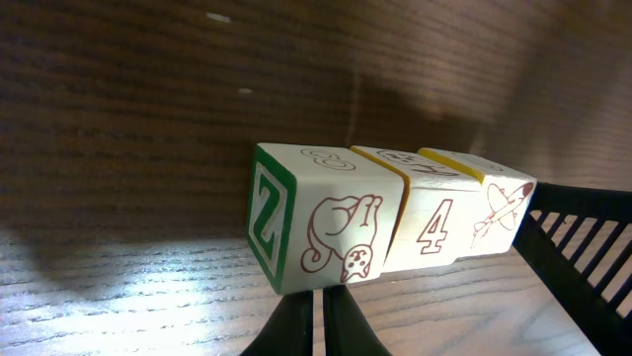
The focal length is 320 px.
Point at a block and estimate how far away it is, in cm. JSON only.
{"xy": [323, 204], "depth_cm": 7.1}
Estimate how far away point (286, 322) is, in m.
0.065
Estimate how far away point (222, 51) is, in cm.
7.8
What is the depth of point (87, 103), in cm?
6.9
